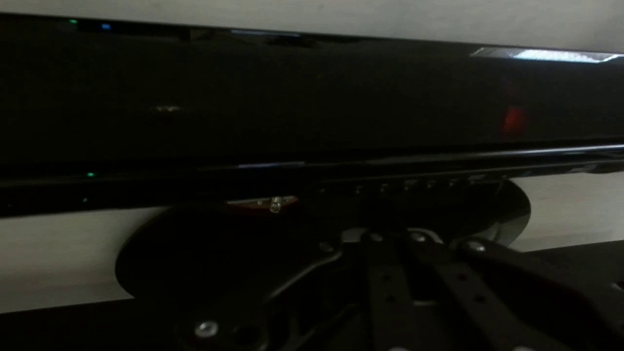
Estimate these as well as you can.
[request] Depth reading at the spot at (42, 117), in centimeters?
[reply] About 13.5 cm from the camera.
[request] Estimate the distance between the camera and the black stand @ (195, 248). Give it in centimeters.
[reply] The black stand @ (195, 248) sits about 26.9 cm away.
